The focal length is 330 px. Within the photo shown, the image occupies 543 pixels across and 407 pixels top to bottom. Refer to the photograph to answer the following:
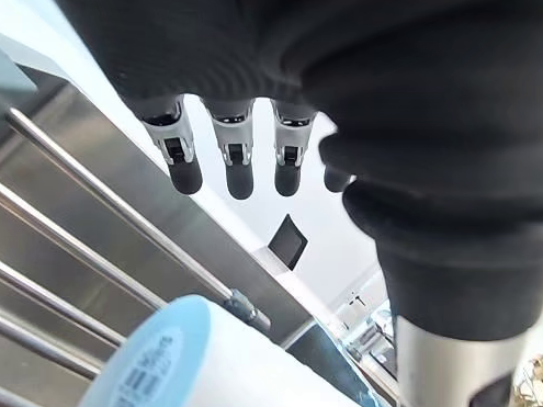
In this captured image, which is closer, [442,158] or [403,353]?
[442,158]

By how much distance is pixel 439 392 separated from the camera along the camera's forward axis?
6.9cm

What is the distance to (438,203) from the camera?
5.5 centimetres

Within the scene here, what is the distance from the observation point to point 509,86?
0.154ft

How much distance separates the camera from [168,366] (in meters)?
0.065

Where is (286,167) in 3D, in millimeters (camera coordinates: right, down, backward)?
(9, -20, -189)

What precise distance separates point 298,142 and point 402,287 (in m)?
0.117

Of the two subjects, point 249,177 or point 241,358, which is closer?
point 241,358

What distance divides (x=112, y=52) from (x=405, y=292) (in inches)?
3.25

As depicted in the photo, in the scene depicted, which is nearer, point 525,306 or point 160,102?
point 525,306

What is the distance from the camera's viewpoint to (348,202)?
0.233 feet

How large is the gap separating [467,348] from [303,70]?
0.212ft

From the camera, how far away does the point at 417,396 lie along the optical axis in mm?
74

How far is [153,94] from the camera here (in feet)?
0.316

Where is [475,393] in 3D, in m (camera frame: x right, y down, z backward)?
(0.046, 0.043, -0.068)

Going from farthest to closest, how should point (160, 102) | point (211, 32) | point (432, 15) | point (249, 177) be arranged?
point (249, 177) > point (160, 102) > point (211, 32) > point (432, 15)

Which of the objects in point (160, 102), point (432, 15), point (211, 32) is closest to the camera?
point (432, 15)

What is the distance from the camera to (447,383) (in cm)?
6.8

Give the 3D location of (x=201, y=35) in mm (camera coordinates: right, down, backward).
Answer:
(-14, -33, -70)

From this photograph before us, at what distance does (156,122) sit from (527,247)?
0.397 ft

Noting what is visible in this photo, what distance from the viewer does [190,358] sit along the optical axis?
0.209 ft

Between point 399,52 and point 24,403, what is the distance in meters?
0.235

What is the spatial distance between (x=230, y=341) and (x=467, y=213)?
0.052m
